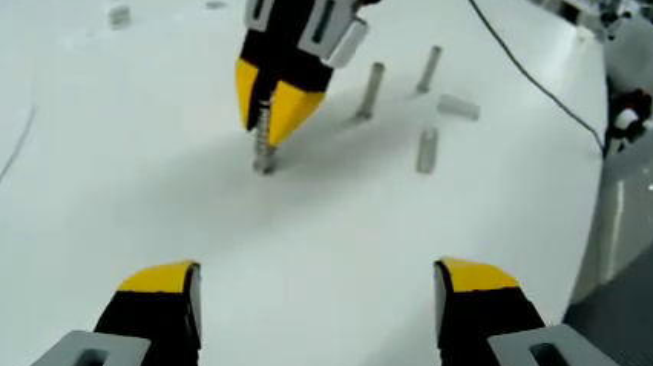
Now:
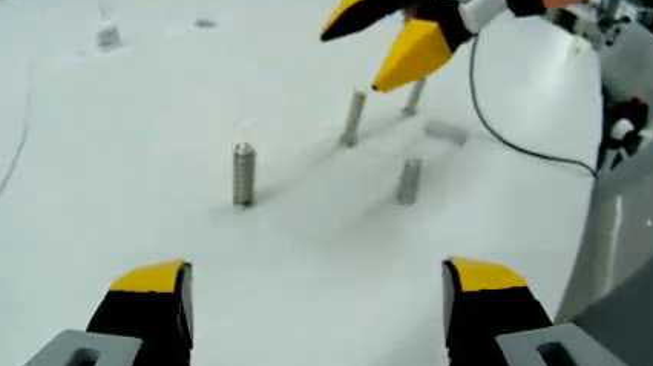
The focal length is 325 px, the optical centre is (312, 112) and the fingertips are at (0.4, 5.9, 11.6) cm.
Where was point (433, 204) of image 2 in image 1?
[449, 173]
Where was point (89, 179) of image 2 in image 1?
[98, 156]
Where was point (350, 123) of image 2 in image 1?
[367, 96]
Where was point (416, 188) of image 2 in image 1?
[433, 158]
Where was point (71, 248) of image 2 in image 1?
[78, 229]
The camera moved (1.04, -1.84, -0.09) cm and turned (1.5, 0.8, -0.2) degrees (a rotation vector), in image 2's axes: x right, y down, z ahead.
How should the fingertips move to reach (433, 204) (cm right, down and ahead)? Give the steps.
In image 1: (449, 173)
Lens distortion: too large to triangulate
Depth by eye ≈ 26.9 cm
Right of the camera ≈ 10.8 cm
Down from the camera ≈ 8.2 cm
Offset = (right, down, depth) − fingertips = (10.8, 8.2, 26.9) − (0.4, 5.9, 11.6) = (10.4, 2.3, 15.3) cm
Between the fingers? no
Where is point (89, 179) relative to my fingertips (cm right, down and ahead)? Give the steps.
In image 1: (98, 156)
Lens distortion: too large to triangulate
Depth by eye ≈ 22.6 cm
Right of the camera ≈ -19.0 cm
Down from the camera ≈ 5.7 cm
Offset = (right, down, depth) − fingertips = (-19.0, 5.7, 22.6) − (0.4, 5.9, 11.6) = (-19.4, -0.2, 11.0) cm
Between the fingers? no
